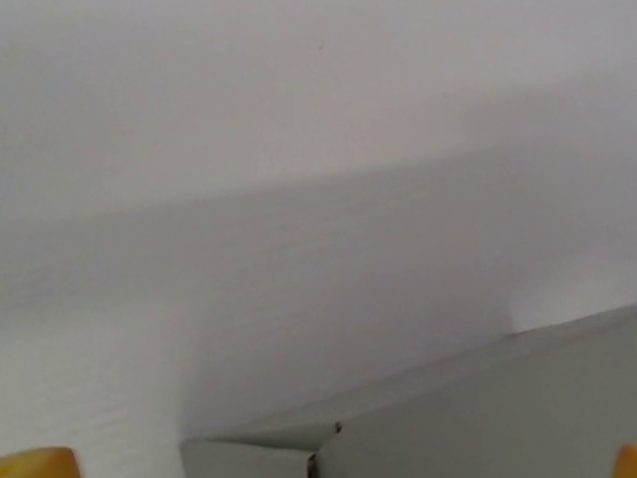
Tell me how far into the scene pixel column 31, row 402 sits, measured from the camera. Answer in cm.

18.5 cm

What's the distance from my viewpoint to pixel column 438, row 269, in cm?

26.7 cm

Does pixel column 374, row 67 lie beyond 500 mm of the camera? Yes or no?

no

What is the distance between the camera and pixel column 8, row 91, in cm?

19.7 cm

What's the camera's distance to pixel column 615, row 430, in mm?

134 mm

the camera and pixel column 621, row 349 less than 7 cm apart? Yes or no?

no

